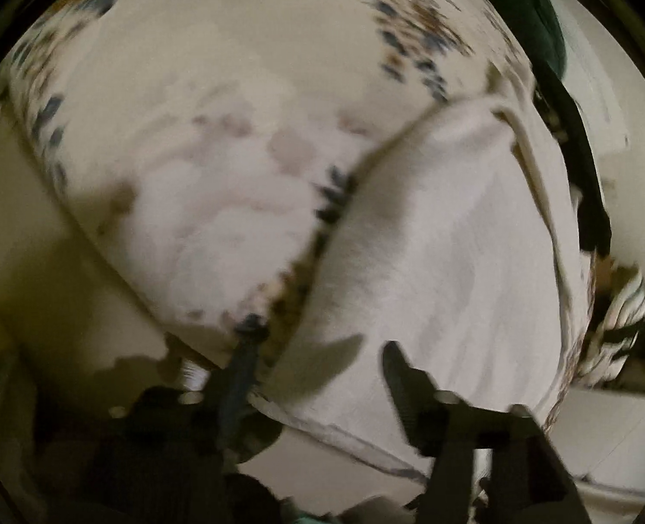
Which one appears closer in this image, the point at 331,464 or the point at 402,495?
the point at 331,464

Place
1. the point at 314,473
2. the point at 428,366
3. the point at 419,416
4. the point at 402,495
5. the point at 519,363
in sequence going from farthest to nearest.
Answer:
the point at 402,495, the point at 314,473, the point at 519,363, the point at 428,366, the point at 419,416

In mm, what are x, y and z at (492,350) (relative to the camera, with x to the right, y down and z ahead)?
(135, 67, 171)

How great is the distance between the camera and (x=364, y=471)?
64.4 cm

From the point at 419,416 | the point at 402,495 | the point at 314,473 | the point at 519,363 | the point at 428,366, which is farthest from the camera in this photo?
the point at 402,495

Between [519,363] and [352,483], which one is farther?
[352,483]

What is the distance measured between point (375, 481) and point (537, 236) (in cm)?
89.9

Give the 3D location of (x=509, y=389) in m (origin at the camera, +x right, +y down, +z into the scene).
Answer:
(0.182, 0.120, 0.189)

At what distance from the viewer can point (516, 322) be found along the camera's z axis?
0.187m

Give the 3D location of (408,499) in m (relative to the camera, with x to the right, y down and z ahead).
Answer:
(0.385, 1.018, 0.766)

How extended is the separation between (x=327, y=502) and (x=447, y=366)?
0.805 metres

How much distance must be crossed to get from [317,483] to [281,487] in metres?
0.111

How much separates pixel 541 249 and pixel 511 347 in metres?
0.112

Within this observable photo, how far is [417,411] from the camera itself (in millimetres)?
68

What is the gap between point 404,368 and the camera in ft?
0.290

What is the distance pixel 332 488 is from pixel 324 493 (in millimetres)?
27

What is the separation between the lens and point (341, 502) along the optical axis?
60.4cm

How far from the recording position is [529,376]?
21.1cm

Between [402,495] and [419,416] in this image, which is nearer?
[419,416]

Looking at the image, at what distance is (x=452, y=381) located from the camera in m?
0.153

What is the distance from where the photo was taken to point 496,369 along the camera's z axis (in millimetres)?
175

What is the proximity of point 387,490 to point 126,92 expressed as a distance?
1.161 meters

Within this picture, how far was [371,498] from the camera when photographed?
663 millimetres
